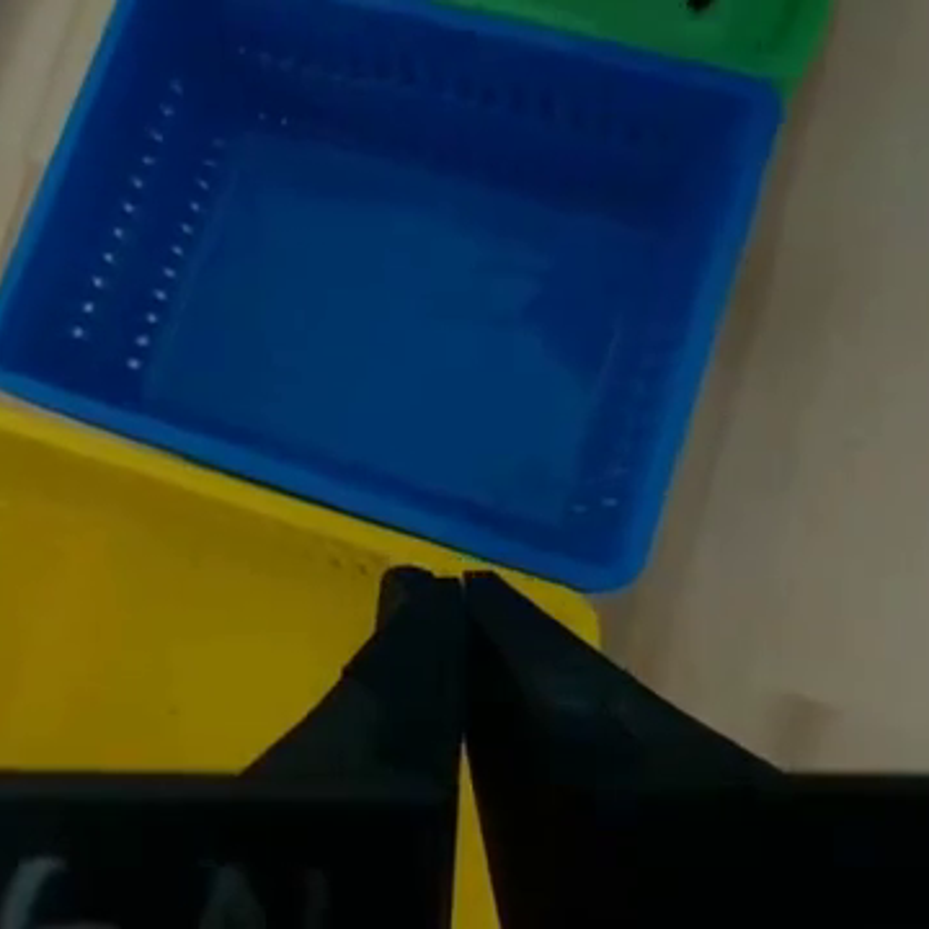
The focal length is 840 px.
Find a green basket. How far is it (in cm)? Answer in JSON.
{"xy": [778, 42], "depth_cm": 18.7}
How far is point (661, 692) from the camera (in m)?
0.227
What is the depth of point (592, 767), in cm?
6.1
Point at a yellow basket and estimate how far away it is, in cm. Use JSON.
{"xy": [117, 618], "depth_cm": 23.7}
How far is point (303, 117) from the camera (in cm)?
25.0
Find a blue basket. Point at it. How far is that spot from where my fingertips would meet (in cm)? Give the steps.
Where the fingertips would meet: at (473, 620), depth ≈ 11.0 cm
Blue basket: at (370, 272), depth ≈ 24.7 cm
Ahead = object depth - fingertip depth = 24.7 - 11.0 = 13.7 cm
Right of the fingertips ≈ -1.8 cm
Down from the fingertips ≈ -7.9 cm
Straight-line distance = √(ahead² + right² + down²) = √(13.7² + (-1.8)² + (-7.9)²) = 15.9 cm
